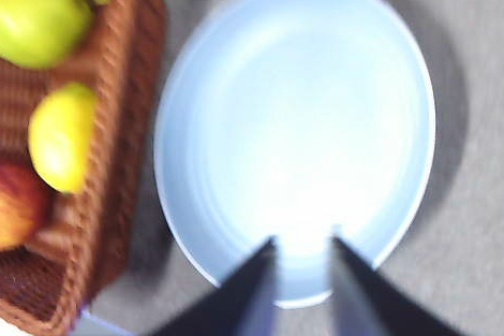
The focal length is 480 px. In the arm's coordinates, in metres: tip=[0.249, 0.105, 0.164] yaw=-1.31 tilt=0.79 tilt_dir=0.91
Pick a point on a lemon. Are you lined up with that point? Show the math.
Lemon: pixel (59, 137)
Going straight down, the gripper lands at: (458, 270)
Gap right in the picture ≈ -0.258 m
Gap up in the picture ≈ 0.088 m
Picture right, in the arm's axes = (cos(yaw), sin(yaw)) = (cos(-1.31), sin(-1.31)) = (0.258, -0.966)
Picture up, in the arm's axes = (-sin(yaw), cos(yaw)) = (0.966, 0.258)
Move = gap right × picture right + gap up × picture up = -0.258 × (0.258, -0.966) + 0.088 × (0.966, 0.258) = (0.018, 0.272) m
New position = tip + move = (0.249, 0.105) + (0.018, 0.272) = (0.267, 0.377) m
Distance to move = √(0.018² + 0.272²) = 0.273 m
Lined up (within 0.02 m)? 0.273 ≥ 0.02, so no
